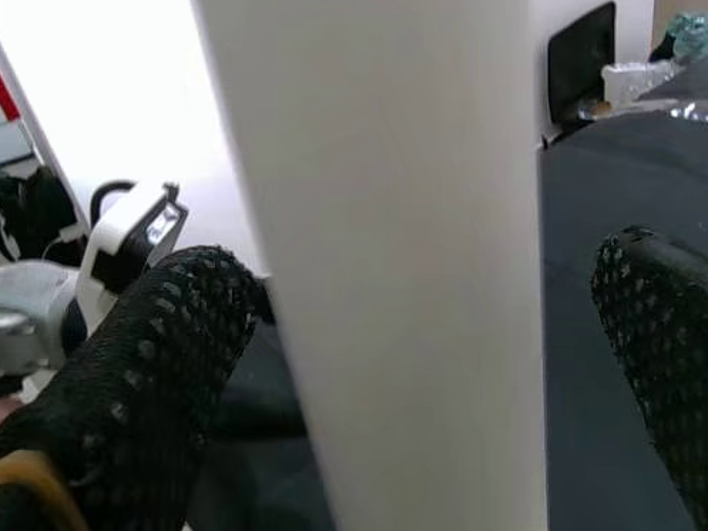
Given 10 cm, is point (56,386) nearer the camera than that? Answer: yes
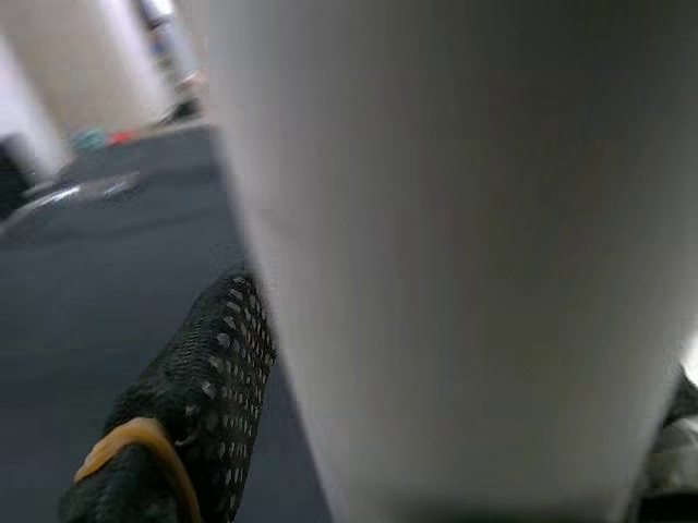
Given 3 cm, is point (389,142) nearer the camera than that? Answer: no
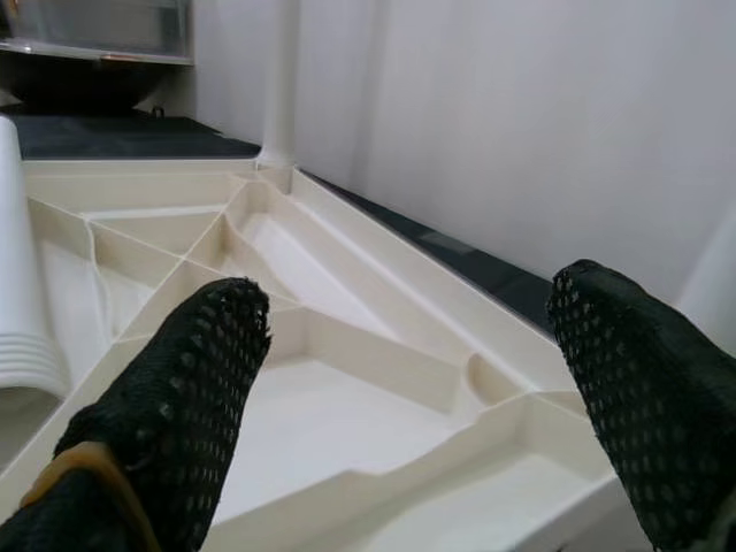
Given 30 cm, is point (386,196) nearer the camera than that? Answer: no
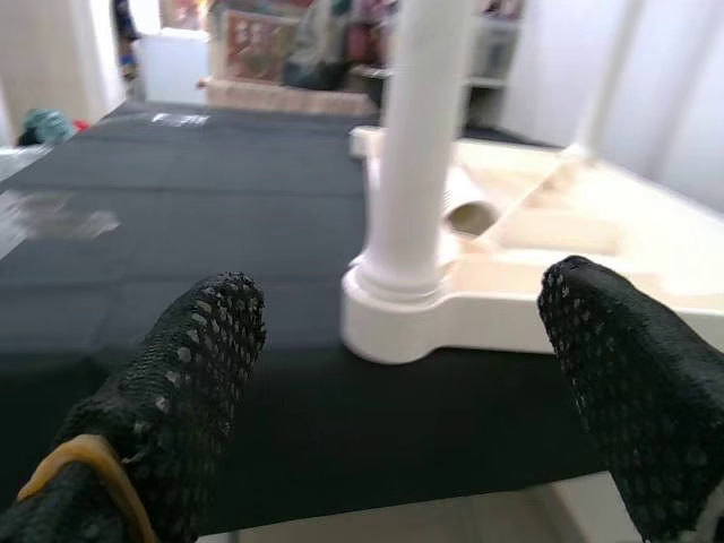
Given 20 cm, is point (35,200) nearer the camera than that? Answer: no
